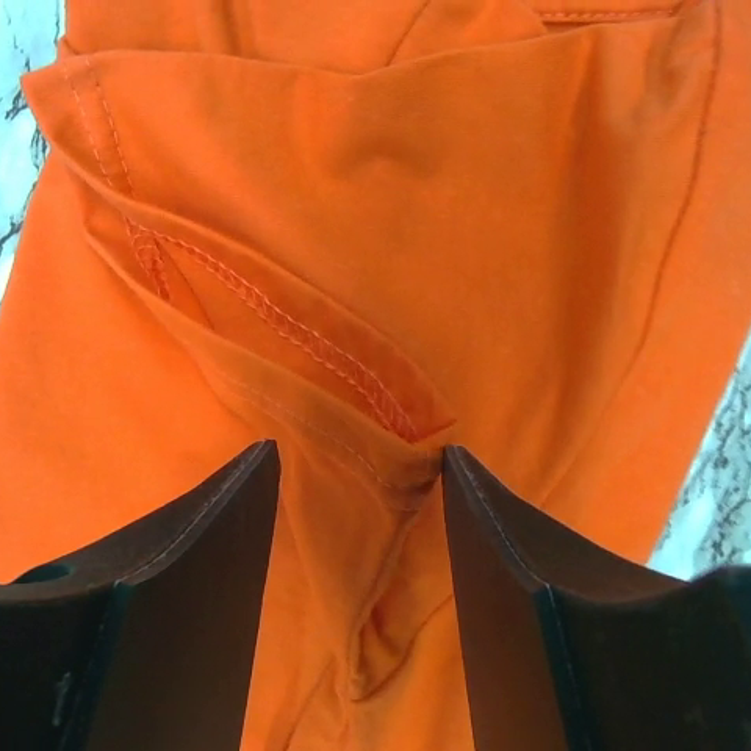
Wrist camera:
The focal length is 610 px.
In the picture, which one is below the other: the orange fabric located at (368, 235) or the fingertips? The fingertips appear below the orange fabric located at (368, 235) in the picture.
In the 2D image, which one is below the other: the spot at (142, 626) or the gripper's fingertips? In the 2D image, the spot at (142, 626) is below the gripper's fingertips.
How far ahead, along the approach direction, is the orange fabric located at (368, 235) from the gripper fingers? Around 0.058 meters forward.
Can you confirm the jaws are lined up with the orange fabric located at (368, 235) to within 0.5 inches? no
